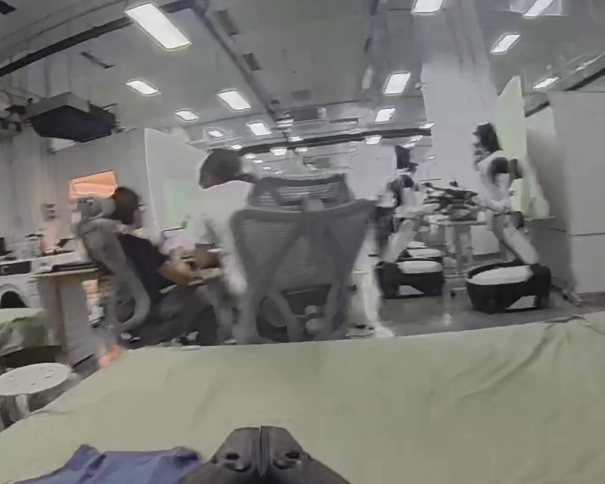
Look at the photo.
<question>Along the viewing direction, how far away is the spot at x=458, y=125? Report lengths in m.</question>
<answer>5.7 m.</answer>
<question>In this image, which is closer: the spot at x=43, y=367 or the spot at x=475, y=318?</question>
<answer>The spot at x=43, y=367.</answer>
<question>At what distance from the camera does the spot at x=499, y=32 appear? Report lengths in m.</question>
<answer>6.1 m.</answer>
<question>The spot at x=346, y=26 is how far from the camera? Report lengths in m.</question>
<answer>6.7 m.</answer>
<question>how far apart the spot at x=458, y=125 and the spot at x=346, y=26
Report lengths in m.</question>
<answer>2.9 m.</answer>
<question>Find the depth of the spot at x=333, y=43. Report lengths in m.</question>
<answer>7.1 m.</answer>
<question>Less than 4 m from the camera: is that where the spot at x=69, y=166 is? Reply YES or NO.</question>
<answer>NO.</answer>
